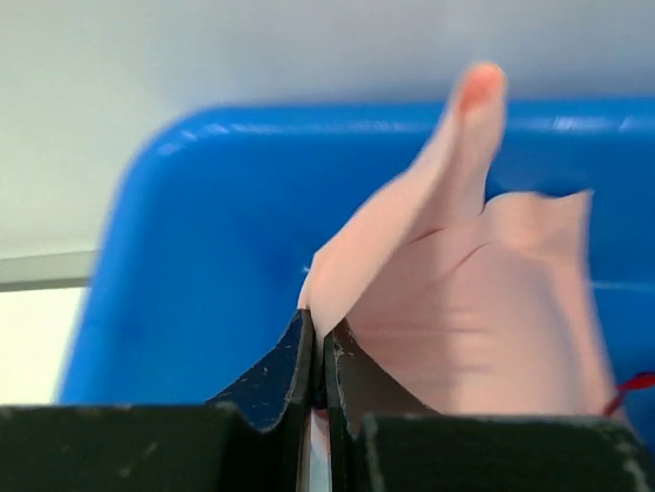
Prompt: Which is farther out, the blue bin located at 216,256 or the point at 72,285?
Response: Between the blue bin located at 216,256 and the point at 72,285, the one lying at greater depth is the point at 72,285.

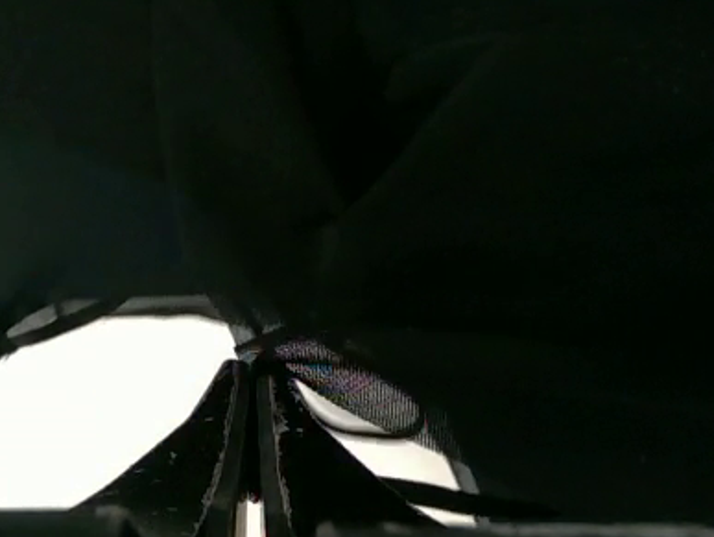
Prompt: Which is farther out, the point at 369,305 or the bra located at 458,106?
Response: Between the point at 369,305 and the bra located at 458,106, the one lying at greater depth is the point at 369,305.

